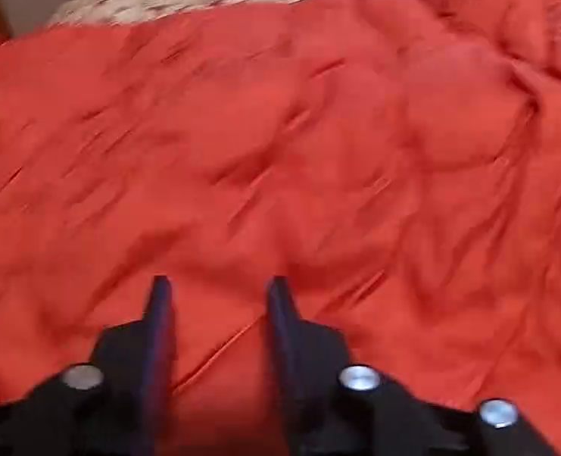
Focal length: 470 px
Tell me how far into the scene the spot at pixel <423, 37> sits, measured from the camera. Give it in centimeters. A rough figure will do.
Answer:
20 centimeters
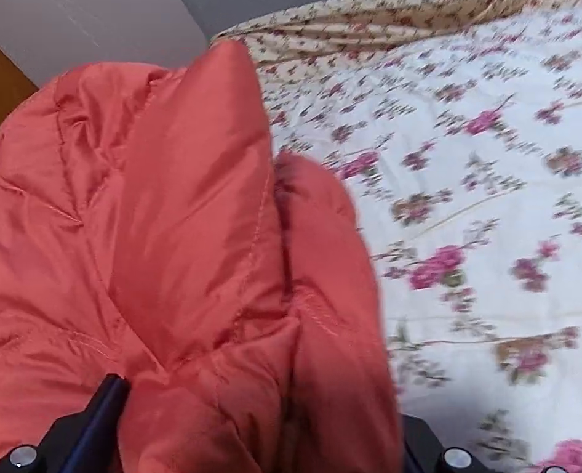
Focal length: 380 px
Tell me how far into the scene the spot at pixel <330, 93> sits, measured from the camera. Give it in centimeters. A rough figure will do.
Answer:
50 centimeters
